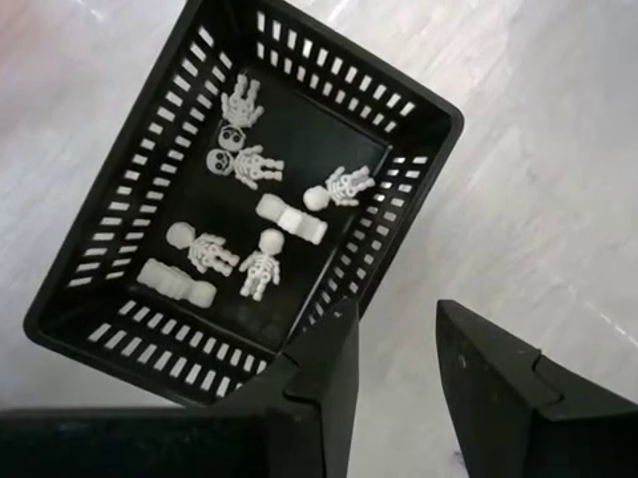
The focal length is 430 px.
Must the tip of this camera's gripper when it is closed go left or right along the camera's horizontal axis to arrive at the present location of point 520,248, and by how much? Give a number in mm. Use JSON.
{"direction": "right", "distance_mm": 93}

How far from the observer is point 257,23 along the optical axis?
0.579 feet

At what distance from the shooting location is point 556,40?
0.220 meters

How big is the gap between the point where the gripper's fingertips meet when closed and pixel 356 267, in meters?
0.084

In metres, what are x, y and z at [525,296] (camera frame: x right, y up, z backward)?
(0.118, -0.033, -0.235)

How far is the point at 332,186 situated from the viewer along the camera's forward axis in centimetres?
21.1

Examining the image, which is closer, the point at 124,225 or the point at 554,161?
the point at 124,225

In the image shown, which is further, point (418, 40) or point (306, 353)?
point (418, 40)

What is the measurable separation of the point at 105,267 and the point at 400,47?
175mm

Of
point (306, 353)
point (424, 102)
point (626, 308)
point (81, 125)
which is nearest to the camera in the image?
point (306, 353)

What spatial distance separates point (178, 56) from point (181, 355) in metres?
0.123

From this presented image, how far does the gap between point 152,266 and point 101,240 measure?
1.30 inches

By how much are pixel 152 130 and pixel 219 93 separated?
0.146 ft

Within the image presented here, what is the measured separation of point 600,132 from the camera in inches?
8.92

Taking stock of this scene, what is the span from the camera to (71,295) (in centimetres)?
17.8

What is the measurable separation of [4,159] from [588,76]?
300 millimetres

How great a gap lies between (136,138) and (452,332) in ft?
0.448

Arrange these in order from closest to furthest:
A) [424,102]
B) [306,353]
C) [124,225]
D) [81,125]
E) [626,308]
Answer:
[306,353]
[424,102]
[124,225]
[81,125]
[626,308]

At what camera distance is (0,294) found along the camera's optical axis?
0.731 ft

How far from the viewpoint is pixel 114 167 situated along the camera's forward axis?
0.164 meters

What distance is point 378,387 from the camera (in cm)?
23.7

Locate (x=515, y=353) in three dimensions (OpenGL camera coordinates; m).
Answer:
(0.034, -0.020, -0.072)

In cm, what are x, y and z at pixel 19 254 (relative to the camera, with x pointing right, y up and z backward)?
(-14.4, -0.8, -22.1)

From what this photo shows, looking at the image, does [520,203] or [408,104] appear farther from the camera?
[520,203]

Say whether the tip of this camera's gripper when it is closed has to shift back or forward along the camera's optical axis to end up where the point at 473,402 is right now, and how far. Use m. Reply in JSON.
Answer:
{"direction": "back", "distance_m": 0.031}

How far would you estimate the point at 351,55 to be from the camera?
16.6 centimetres

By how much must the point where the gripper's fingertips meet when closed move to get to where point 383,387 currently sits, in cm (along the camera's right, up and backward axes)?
(1.6, -6.3, -13.0)
